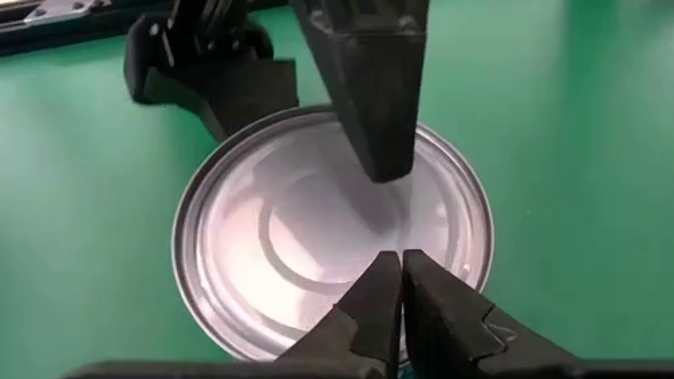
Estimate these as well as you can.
Taking depth into account, the spot at pixel (430, 200) and the spot at pixel (341, 322) are 6.9 cm apart.
In the depth comparison of the spot at pixel (369, 114) and the spot at pixel (460, 376), the closer one is the spot at pixel (460, 376).
With the spot at pixel (334, 315) set to zero depth, the spot at pixel (430, 200) sits at 5.7 cm.
Going straight from the spot at pixel (334, 315) to the spot at pixel (462, 192) covers 7.2 cm.
The spot at pixel (410, 259) sits 9.9 cm from the camera.
